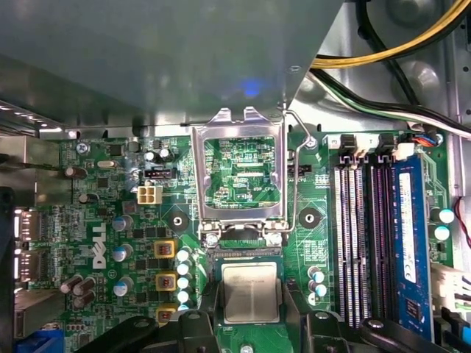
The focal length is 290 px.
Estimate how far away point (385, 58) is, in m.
0.14
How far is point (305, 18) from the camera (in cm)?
7.3
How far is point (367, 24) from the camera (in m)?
0.18
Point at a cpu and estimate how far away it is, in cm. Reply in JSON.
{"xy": [252, 292], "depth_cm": 15.8}
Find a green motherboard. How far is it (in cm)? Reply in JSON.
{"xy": [110, 216], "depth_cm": 16.9}
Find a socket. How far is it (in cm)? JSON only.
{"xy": [243, 254], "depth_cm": 16.2}
